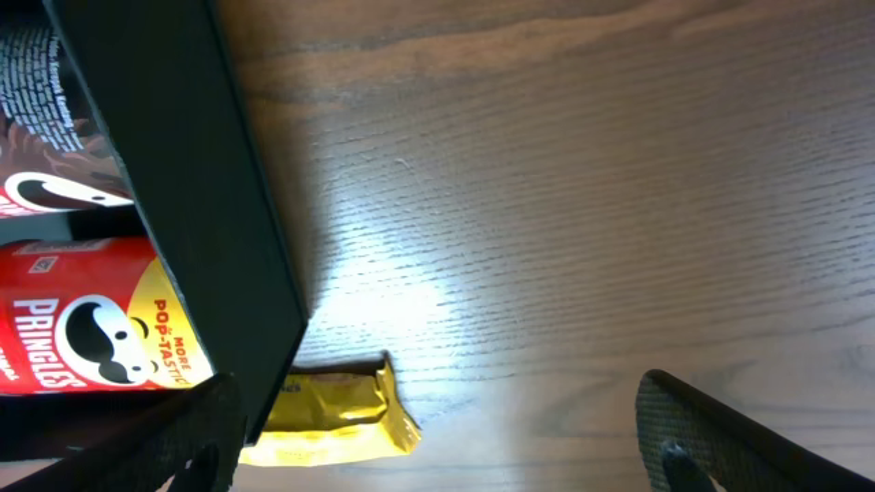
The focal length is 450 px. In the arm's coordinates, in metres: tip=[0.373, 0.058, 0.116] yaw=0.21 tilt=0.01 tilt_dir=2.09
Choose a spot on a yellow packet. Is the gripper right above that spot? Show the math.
Yellow packet: pixel (338, 421)
Spot straight below the gripper: (435, 206)
Gap right in the image ~ -0.052 m
Gap up in the image ~ -0.115 m
Image right, in the arm's axes = (cos(yaw), sin(yaw)) = (cos(0.21), sin(0.21)) = (0.978, 0.208)
Image up, in the arm's axes = (-sin(yaw), cos(yaw)) = (-0.208, 0.978)
Move = gap right * image right + gap up * image up = -0.052 * (0.978, 0.208) + (-0.115) * (-0.208, 0.978) = (-0.027, -0.123) m
Target = tip + move = (0.373, 0.058) + (-0.027, -0.123) = (0.346, -0.065) m
Distance to move = sqrt((-0.027)**2 + (-0.123)**2) = 0.126 m
Lined up (within 0.02 m)? 0.126 >= 0.02, so no
